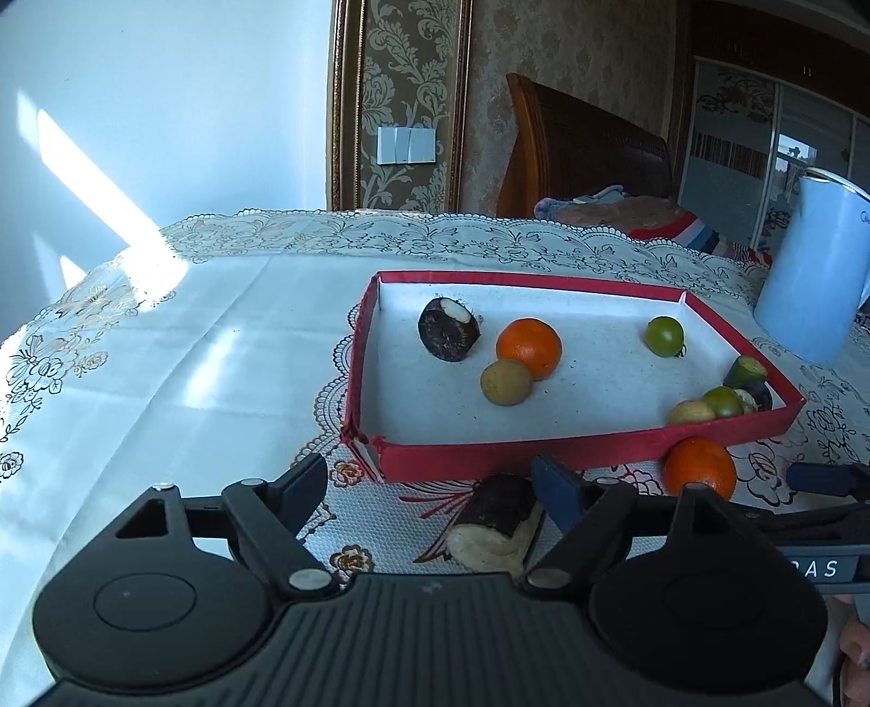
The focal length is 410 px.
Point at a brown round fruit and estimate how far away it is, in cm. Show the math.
Pixel: (505, 381)
Edges: (486, 397), (526, 368)
Apparent span = sqrt((526 - 486)^2 + (397 - 368)^2) = 49 px
Real span: about 3.0 cm
Depth = focal length * real span / apparent span = 410 * 3.0 / 49 = 25.1 cm
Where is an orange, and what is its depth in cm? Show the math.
Pixel: (530, 342)
Edges: (503, 330), (558, 362)
Apparent span = sqrt((558 - 503)^2 + (362 - 330)^2) = 64 px
Real span: about 4.2 cm
Depth = focal length * real span / apparent span = 410 * 4.2 / 64 = 26.9 cm
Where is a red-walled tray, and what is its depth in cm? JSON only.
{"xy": [418, 418], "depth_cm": 23.1}
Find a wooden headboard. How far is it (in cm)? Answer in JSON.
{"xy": [572, 148], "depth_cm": 124.1}
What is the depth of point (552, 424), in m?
0.235
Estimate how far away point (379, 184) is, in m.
0.879
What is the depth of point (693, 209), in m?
2.916
